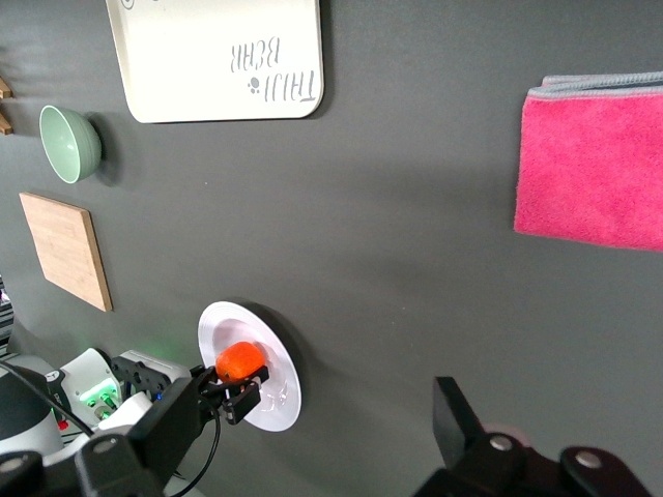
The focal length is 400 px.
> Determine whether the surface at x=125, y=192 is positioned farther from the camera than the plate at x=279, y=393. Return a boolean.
True
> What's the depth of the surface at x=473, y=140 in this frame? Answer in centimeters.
About 35.4 centimeters.
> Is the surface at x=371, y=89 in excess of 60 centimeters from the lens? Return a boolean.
False
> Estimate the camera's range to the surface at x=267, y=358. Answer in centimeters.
About 61.3 centimeters.
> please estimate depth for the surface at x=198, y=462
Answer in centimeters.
About 90.0 centimeters.
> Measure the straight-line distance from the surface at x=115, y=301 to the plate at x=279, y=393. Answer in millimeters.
About 516 millimeters.
